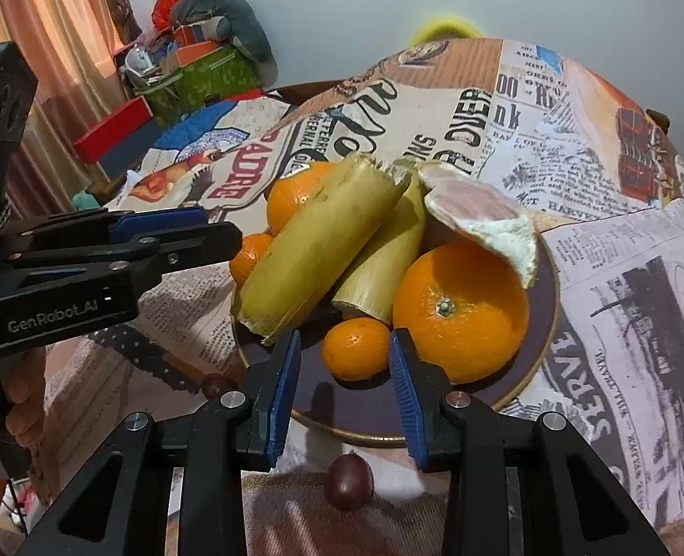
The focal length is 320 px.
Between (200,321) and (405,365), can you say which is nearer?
(405,365)

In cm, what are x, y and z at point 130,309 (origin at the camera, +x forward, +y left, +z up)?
(8.4, 6.5, -1.0)

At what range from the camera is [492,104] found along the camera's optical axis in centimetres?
32.9

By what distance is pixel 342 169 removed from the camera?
0.151 m

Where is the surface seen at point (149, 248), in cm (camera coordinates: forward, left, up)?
(10.6, 7.1, 1.0)

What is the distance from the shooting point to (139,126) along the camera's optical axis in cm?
85.2

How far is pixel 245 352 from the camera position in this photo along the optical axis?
167 millimetres

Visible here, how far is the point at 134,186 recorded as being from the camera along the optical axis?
1.234ft

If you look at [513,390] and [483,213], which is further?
[513,390]

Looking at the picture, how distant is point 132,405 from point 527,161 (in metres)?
0.388

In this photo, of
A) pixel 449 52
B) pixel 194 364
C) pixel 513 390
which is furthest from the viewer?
pixel 449 52

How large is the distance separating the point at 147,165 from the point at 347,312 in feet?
3.139

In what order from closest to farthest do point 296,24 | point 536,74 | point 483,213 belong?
point 483,213
point 536,74
point 296,24

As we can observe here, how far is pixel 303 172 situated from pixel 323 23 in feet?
4.704

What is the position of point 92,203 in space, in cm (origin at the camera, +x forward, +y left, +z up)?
(94.1, 94.6, 26.7)

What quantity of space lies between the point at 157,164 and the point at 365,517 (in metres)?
0.996

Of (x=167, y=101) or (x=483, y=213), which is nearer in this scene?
(x=483, y=213)

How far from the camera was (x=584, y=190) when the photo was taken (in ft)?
0.712

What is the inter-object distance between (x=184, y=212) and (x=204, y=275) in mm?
75

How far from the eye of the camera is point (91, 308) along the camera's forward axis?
0.074 metres

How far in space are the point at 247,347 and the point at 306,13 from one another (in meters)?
1.555

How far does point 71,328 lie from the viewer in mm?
70

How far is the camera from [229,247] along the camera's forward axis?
5.71 inches
